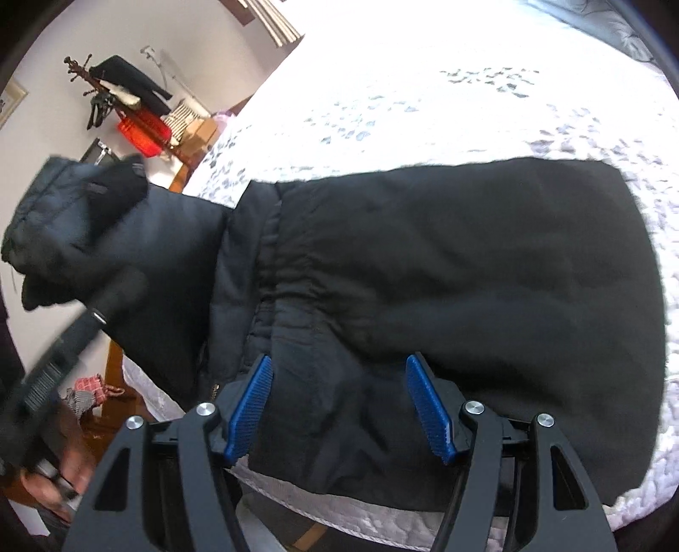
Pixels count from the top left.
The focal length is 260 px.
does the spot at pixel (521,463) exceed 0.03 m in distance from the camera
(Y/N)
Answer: Y.
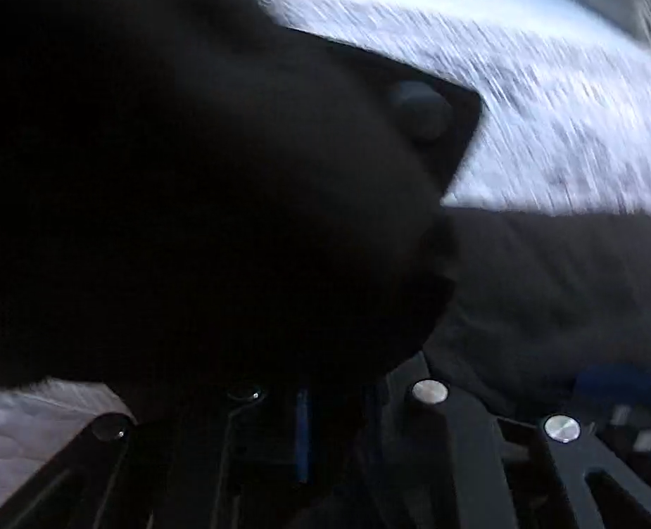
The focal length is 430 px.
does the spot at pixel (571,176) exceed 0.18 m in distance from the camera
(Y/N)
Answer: Y.
